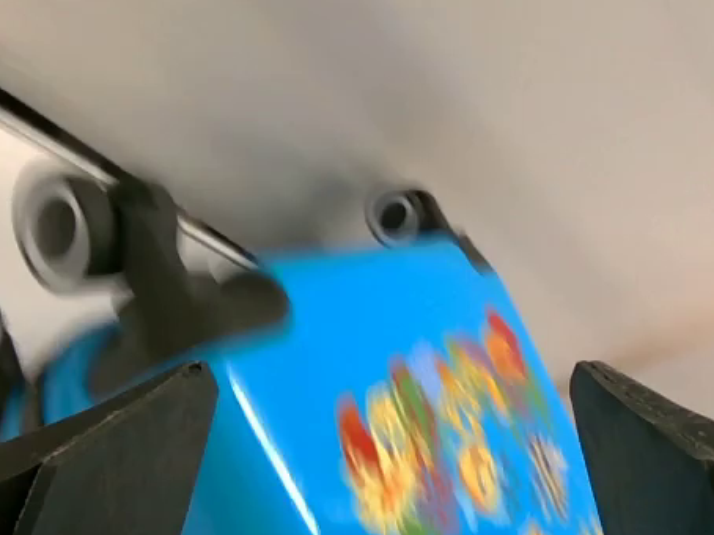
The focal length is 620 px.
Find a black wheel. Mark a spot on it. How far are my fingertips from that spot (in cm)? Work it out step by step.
Where the fingertips would meet: pixel (390, 367), depth ≈ 14.9 cm
Black wheel: pixel (65, 214), depth ≈ 26.7 cm
Ahead = object depth − fingertip depth = 26.7 − 14.9 = 11.8 cm
Right of the fingertips ≈ -14.7 cm
Down from the fingertips ≈ -5.3 cm
Straight-line distance = √(ahead² + right² + down²) = √(11.8² + (-14.7)² + (-5.3)²) = 19.6 cm
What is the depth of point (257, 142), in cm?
53.9
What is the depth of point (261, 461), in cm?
23.4
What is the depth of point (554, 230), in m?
0.670
